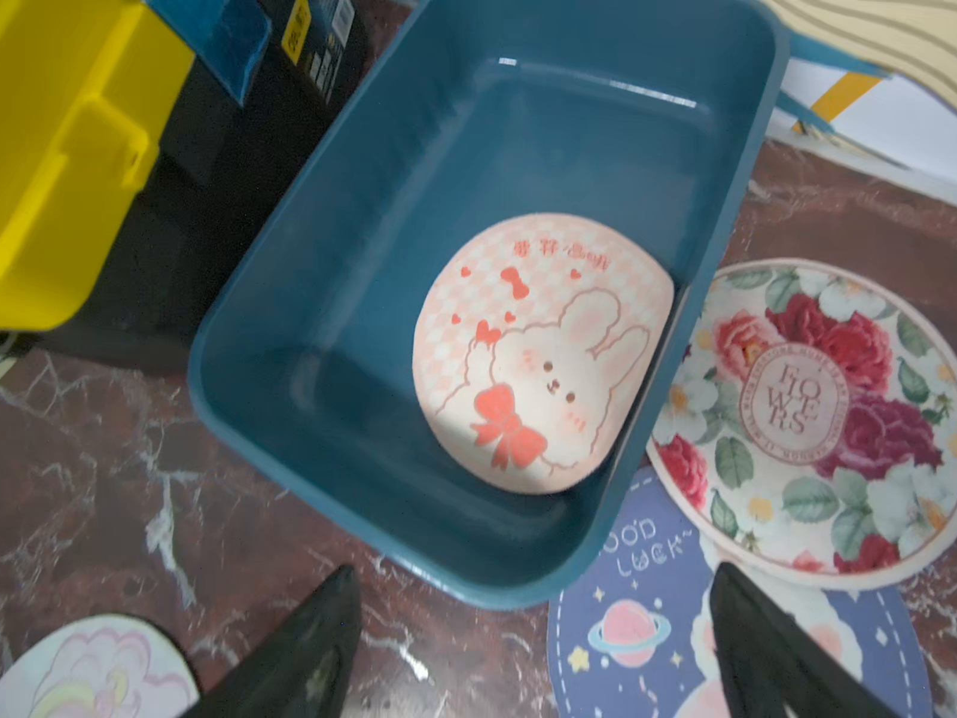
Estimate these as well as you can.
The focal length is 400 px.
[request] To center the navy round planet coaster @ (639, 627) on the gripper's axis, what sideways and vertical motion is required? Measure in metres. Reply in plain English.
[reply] Needs 0.056 m right and 0.129 m down to point at the navy round planet coaster @ (639, 627).
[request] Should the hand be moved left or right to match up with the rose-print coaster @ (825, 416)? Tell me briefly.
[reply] Right!
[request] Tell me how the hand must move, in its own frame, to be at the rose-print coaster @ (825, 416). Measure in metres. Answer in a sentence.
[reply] It's 0.166 m right, 0.045 m down and 0.130 m forward in the gripper's frame.
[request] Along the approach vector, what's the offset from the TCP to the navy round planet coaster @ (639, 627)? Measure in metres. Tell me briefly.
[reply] 0.069 m ahead.
